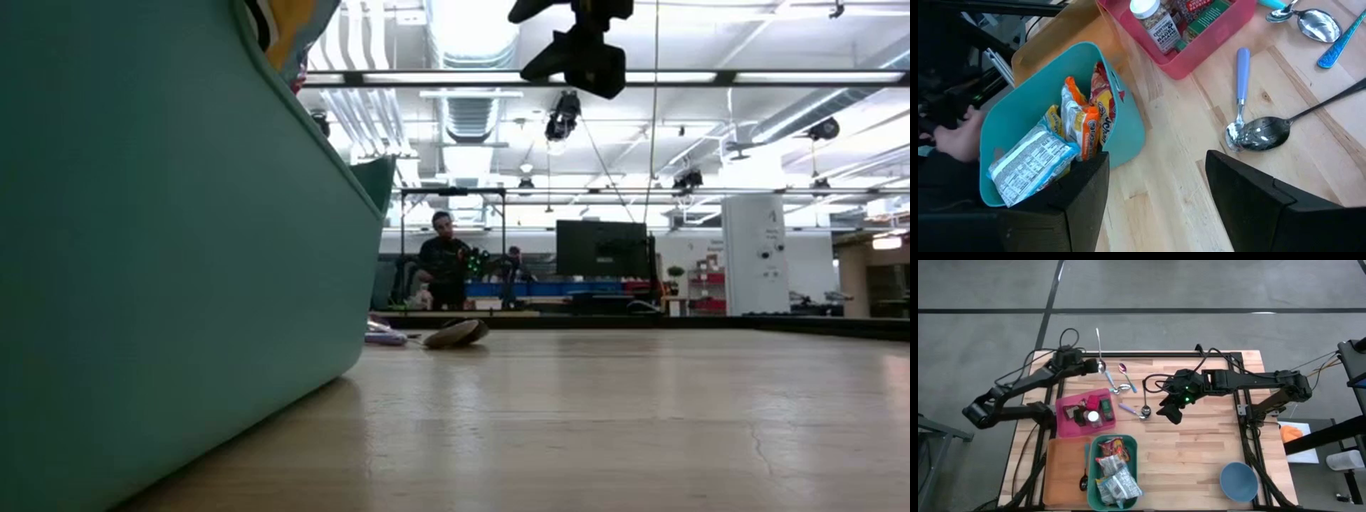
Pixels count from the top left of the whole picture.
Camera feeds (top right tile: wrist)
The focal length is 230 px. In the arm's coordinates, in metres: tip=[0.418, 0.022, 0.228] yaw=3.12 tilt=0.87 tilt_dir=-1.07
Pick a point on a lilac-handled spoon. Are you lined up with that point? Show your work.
Lilac-handled spoon: pixel (1240, 91)
Spot straight below the gripper: (1239, 193)
Offset right in the image ≈ 0.022 m
Offset up in the image ≈ 0.141 m
Image right, in the arm's axes = (cos(yaw), sin(yaw)) = (cos(3.12), sin(3.12)) = (-1.000, 0.022)
Image up, in the arm's axes = (-sin(yaw), cos(yaw)) = (-0.022, -1.000)
Move = offset right × image right + offset up × image up = 0.022 × (-1.000, 0.022) + 0.141 × (-0.022, -1.000) = (-0.025, -0.141) m
Target = tip + move = (0.418, 0.022) + (-0.025, -0.141) = (0.393, -0.119) m
Distance to move = √((-0.025)² + (-0.141)²) = 0.143 m
Lined up (within 0.02 m)? 0.143 ≥ 0.02, so no
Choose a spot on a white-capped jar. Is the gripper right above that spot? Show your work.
White-capped jar: pixel (1156, 26)
Spot straight below the gripper: (1239, 193)
Offset right in the image ≈ -0.073 m
Offset up in the image ≈ 0.243 m
Image right, in the arm's axes = (cos(yaw), sin(yaw)) = (cos(3.12), sin(3.12)) = (-1.000, 0.022)
Image up, in the arm's axes = (-sin(yaw), cos(yaw)) = (-0.022, -1.000)
Move = offset right × image right + offset up × image up = -0.073 × (-1.000, 0.022) + 0.243 × (-0.022, -1.000) = (0.068, -0.245) m
Target = tip + move = (0.418, 0.022) + (0.068, -0.245) = (0.486, -0.223) m
Distance to move = √(0.068² + (-0.245)²) = 0.254 m
Lined up (within 0.02 m)? 0.254 ≥ 0.02, so no
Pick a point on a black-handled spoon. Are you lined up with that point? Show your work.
Black-handled spoon: pixel (1282, 122)
Spot straight below the gripper: (1239, 193)
Offset right in the image ≈ 0.064 m
Offset up in the image ≈ 0.085 m
Image right, in the arm's axes = (cos(yaw), sin(yaw)) = (cos(3.12), sin(3.12)) = (-1.000, 0.022)
Image up, in the arm's axes = (-sin(yaw), cos(yaw)) = (-0.022, -1.000)
Move = offset right × image right + offset up × image up = 0.064 × (-1.000, 0.022) + 0.085 × (-0.022, -1.000) = (-0.066, -0.084) m
Target = tip + move = (0.418, 0.022) + (-0.066, -0.084) = (0.352, -0.062) m
Distance to move = √((-0.066)² + (-0.084)²) = 0.107 m
Lined up (within 0.02 m)? 0.107 ≥ 0.02, so no
